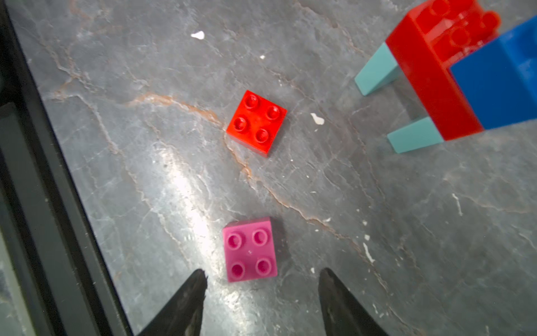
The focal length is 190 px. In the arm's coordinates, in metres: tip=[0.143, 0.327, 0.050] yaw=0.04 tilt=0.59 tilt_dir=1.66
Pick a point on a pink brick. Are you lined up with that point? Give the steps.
Pink brick: at (249, 242)
Where the gripper would land: (265, 260)
Gap right in the picture ≈ -0.011 m
Gap up in the picture ≈ 0.009 m
Picture right, in the arm's axes = (cos(yaw), sin(yaw)) = (cos(0.04), sin(0.04)) = (0.999, 0.040)
Picture up, in the arm's axes = (-sin(yaw), cos(yaw)) = (-0.040, 0.999)
Move = gap right × picture right + gap up × picture up = -0.011 × (0.999, 0.040) + 0.009 × (-0.040, 0.999) = (-0.011, 0.009) m
Target = tip + move = (0.143, 0.327) + (-0.011, 0.009) = (0.132, 0.336) m
Distance to move = √((-0.011)² + 0.009²) = 0.014 m
Lined up (within 0.02 m)? 0.014 < 0.02, so yes
